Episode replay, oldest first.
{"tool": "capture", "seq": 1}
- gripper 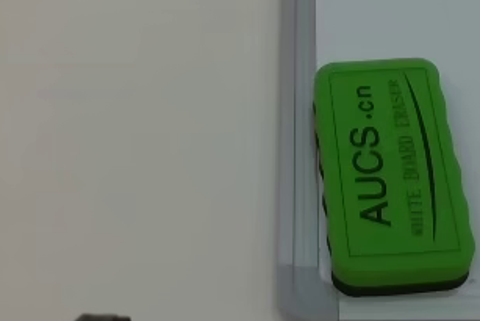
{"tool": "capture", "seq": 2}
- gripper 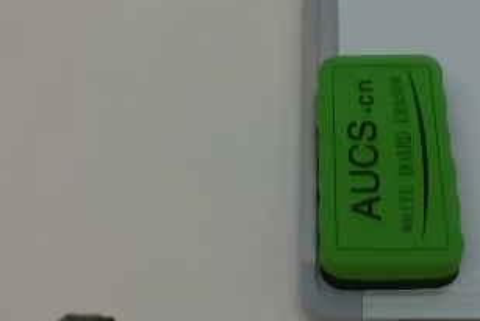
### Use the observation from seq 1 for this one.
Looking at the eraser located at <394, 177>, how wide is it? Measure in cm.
About 6.1 cm

